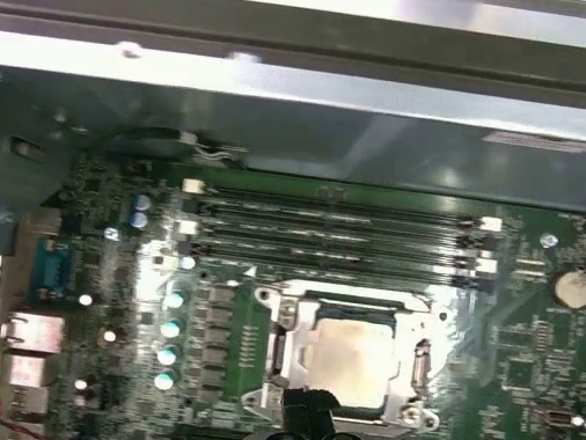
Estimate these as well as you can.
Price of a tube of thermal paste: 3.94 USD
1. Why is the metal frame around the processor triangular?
The metal frame around the processor isn't triangular; it is roughly rectangular.
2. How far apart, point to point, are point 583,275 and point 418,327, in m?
0.090
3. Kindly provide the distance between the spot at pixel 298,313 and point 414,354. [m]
0.063
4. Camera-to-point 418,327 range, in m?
0.236
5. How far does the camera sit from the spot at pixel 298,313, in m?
0.232
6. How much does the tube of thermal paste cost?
The tube of thermal paste costs 3.94 USD.
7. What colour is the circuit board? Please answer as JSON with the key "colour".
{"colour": "green"}
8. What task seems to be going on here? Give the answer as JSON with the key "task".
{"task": "working on the inside of a computer, around the processor socket"}
